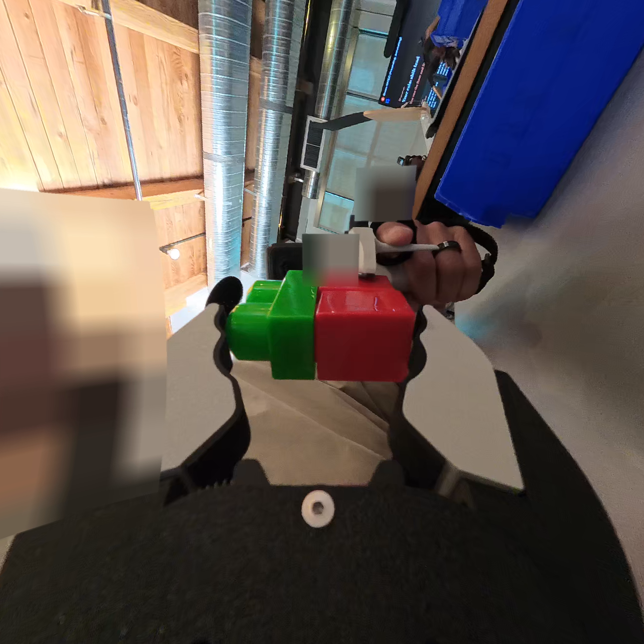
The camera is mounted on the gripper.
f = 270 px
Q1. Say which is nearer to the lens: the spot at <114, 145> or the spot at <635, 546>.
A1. the spot at <635, 546>

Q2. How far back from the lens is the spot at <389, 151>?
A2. 454 centimeters

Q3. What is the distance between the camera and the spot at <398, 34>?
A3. 282 centimeters

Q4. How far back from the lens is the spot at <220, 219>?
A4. 300 centimeters

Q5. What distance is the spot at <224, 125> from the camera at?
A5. 250 centimeters

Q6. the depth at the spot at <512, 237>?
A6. 33 centimeters

